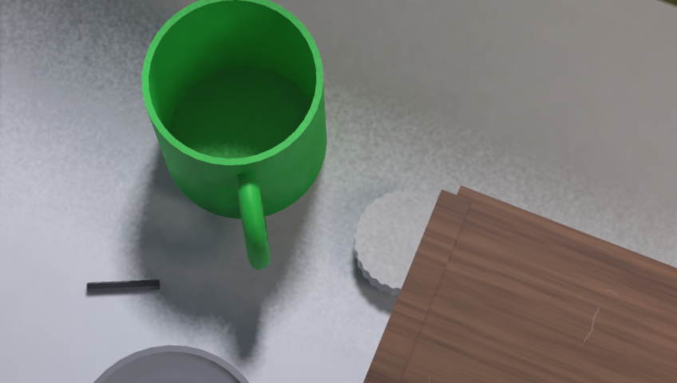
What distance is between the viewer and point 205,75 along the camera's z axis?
2.868 feet

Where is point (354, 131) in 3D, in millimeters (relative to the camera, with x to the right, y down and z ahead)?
(8, -30, 872)

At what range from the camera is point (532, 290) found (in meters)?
0.536

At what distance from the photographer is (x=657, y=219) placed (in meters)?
0.858

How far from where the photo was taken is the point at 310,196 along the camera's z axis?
2.833 feet

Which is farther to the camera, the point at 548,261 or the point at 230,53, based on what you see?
the point at 230,53

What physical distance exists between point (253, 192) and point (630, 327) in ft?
0.924

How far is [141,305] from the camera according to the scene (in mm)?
849

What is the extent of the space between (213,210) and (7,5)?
15.3 centimetres

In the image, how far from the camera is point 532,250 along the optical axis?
0.540 m

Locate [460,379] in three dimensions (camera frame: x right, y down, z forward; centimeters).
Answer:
(3.6, 5.6, 52.9)

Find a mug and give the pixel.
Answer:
(238,109)

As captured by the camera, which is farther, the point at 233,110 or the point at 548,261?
the point at 233,110

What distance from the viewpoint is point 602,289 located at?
536 mm

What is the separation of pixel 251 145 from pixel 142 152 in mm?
54

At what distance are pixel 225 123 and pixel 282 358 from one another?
0.393ft

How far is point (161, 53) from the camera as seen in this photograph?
80.3cm
